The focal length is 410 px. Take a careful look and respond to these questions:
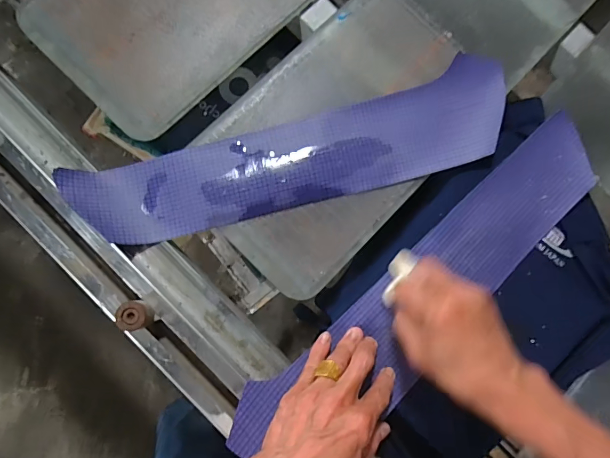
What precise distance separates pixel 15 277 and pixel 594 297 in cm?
125.6

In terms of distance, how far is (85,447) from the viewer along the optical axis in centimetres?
104.2

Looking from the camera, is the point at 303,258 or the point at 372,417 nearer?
the point at 372,417

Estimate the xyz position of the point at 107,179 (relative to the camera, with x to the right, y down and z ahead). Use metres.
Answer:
(-0.187, -0.047, 0.385)

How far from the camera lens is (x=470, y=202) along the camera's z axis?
16.53 inches

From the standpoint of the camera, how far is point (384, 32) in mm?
436

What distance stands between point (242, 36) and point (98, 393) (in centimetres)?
100.8

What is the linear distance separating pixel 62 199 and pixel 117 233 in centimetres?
5.4

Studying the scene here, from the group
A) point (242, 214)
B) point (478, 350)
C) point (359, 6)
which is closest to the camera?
point (478, 350)

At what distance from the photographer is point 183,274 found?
38.3cm

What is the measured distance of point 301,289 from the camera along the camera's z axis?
392 millimetres

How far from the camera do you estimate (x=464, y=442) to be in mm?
390

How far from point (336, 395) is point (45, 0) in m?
0.457

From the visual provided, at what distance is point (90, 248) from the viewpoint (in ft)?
1.170

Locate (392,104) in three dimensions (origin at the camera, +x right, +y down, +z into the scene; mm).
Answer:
(92, -131, 426)

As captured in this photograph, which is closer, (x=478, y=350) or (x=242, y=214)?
(x=478, y=350)

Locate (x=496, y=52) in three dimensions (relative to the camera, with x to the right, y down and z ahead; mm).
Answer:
(211, -194, 446)

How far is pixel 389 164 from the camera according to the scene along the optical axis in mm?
416

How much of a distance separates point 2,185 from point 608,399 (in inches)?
23.87

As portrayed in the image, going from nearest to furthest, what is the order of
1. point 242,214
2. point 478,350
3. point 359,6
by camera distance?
point 478,350 < point 242,214 < point 359,6

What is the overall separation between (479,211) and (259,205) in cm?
22.4

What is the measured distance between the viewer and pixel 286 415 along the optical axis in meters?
0.323

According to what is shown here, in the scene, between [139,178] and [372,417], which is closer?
[372,417]
